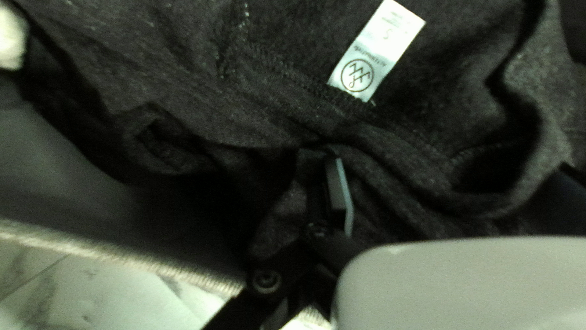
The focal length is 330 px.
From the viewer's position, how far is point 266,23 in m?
0.135

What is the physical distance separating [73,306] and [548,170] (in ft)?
1.057

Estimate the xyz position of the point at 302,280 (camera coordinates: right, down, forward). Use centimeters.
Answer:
(0.3, 3.2, 10.0)

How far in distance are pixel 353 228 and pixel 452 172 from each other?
4.7 cm

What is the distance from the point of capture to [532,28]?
129 millimetres

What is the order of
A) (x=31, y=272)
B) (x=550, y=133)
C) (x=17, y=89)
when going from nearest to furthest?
(x=550, y=133), (x=17, y=89), (x=31, y=272)

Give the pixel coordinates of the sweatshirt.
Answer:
[263,104]

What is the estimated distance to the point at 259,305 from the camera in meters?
0.093

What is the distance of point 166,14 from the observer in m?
0.128

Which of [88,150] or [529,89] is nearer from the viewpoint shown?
[529,89]

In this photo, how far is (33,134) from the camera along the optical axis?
0.160m

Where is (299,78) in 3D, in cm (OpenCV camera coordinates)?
(0.2, -4.1, 14.2)

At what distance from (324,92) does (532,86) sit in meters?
0.082

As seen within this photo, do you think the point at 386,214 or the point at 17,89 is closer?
the point at 386,214

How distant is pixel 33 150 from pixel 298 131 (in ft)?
0.403

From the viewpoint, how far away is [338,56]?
13.8 centimetres

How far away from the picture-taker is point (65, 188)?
0.152m

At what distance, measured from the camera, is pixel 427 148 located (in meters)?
0.138
